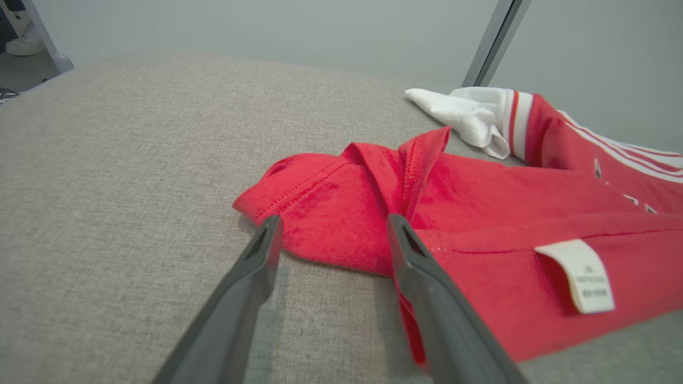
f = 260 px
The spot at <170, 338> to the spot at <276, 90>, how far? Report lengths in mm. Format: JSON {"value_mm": 217}
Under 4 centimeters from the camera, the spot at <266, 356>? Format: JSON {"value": false}
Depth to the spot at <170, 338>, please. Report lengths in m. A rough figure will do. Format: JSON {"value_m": 0.10}
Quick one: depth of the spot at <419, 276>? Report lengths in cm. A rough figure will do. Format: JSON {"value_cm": 7}
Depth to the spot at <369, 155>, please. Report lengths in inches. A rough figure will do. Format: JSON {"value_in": 6}
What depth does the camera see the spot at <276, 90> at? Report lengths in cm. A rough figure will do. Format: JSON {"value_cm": 26}
